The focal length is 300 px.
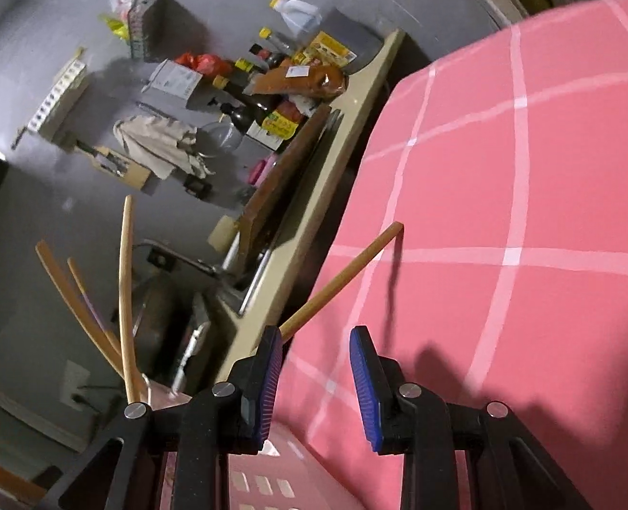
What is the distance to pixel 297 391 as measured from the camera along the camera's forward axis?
23.0 centimetres

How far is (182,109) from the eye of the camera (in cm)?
77.5

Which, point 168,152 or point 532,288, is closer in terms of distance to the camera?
point 532,288

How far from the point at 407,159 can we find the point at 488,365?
0.17 metres

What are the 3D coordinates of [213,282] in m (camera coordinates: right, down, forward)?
(-0.259, 0.071, 0.731)

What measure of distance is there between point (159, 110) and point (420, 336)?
0.94 m

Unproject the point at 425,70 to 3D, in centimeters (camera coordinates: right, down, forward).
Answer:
(12.4, -20.5, 26.2)

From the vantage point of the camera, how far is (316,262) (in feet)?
1.31

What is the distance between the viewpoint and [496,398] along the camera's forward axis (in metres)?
0.10

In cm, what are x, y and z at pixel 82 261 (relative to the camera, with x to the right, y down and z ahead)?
(-66.8, 1.7, 65.9)

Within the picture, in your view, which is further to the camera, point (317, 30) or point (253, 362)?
point (317, 30)

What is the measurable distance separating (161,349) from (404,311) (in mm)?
534

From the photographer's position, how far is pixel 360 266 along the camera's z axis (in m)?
0.17

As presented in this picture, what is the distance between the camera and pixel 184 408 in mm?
72

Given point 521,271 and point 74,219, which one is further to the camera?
point 74,219

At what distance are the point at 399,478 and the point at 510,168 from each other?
0.18 meters

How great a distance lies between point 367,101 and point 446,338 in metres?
0.42

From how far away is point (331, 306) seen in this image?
0.764 feet

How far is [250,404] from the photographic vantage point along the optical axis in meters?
0.07

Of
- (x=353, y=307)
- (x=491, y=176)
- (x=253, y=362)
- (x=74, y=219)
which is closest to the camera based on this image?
(x=253, y=362)

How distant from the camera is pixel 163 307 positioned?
1.794ft

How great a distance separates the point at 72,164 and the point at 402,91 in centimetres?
89.2

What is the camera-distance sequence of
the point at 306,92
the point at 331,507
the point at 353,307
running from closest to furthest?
the point at 331,507 → the point at 353,307 → the point at 306,92
